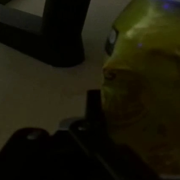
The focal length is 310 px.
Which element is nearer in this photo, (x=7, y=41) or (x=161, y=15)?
(x=161, y=15)

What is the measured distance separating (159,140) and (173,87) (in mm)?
26

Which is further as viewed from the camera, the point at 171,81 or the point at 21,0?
the point at 21,0

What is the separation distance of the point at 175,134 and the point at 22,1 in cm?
39.6

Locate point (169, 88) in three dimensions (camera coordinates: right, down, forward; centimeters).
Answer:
(3.0, -0.1, 11.7)

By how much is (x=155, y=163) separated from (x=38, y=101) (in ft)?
0.447

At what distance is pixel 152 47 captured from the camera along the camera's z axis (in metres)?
0.111

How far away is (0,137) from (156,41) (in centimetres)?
14.1

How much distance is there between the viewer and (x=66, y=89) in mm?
271

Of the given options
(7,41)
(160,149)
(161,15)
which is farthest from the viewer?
(7,41)

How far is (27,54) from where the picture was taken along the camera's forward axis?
320 millimetres

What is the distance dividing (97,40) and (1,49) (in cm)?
10.9

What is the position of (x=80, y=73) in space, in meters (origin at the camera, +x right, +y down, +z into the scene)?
(-0.009, -0.015, 0.295)

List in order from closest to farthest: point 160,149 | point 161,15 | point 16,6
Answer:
point 161,15 → point 160,149 → point 16,6

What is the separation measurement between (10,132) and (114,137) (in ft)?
0.345

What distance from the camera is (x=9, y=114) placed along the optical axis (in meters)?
0.235

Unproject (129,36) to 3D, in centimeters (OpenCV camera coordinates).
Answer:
(1.5, -2.0, 11.5)

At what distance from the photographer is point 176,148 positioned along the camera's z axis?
13.0cm

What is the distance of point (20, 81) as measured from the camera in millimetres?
275

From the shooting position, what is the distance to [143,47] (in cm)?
11.2

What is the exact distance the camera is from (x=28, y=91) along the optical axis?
261 millimetres

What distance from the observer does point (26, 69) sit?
0.294 metres

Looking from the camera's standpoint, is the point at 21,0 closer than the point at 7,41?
No
